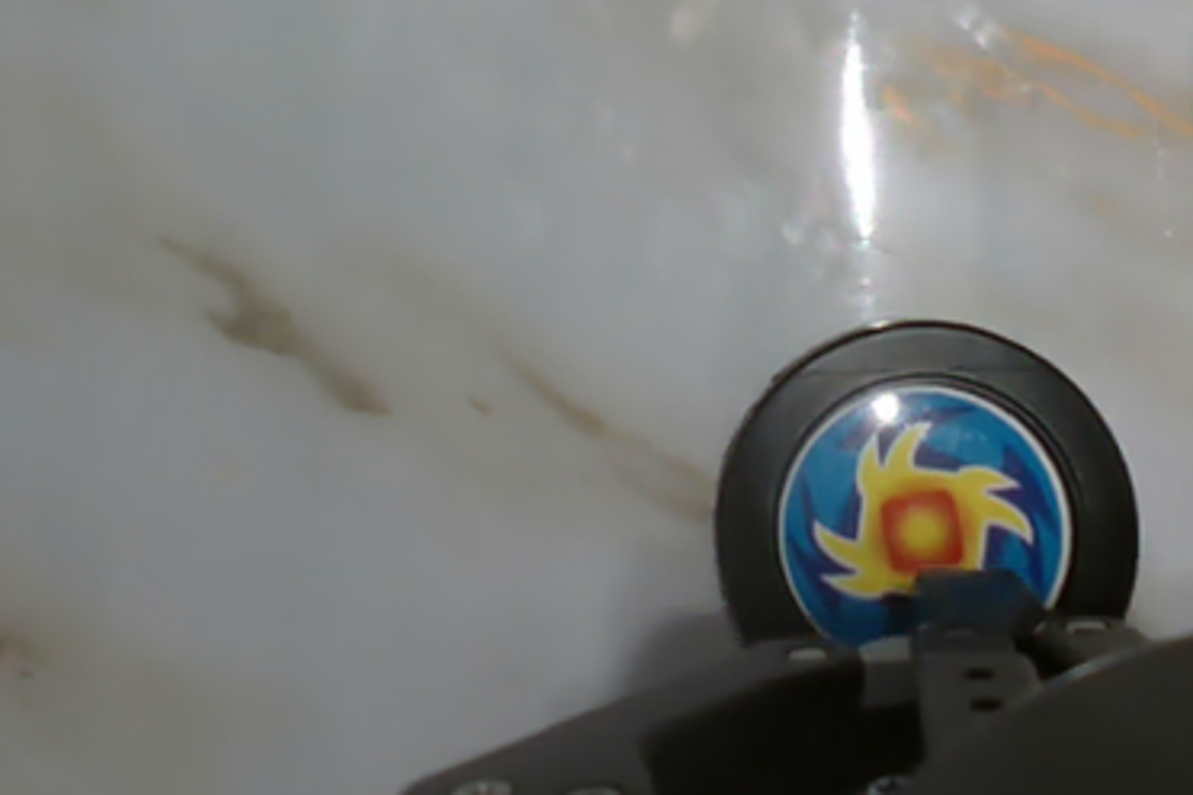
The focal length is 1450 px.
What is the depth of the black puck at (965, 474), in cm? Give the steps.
True size ≈ 6.9 cm
Opposite edges: (720, 499), (1119, 459)
Size in the image = sqrt((1119 - 720)^2 + (499 - 459)^2) = 401 px
Distance = focal length * true size / size in the image = 1450 * 6.9 / 401 = 25.0 cm
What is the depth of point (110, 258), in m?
0.288
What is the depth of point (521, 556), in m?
0.281
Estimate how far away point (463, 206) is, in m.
0.286
